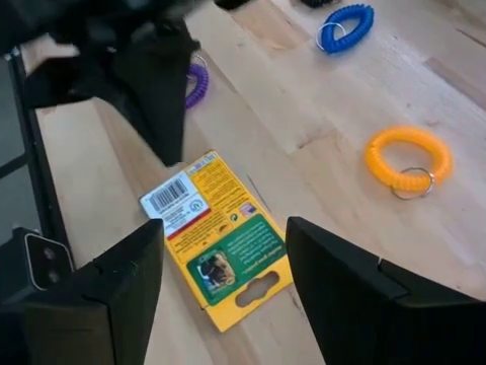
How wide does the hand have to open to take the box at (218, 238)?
approx. 71mm

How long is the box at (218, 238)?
approx. 112mm

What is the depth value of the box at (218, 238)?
approx. 229mm

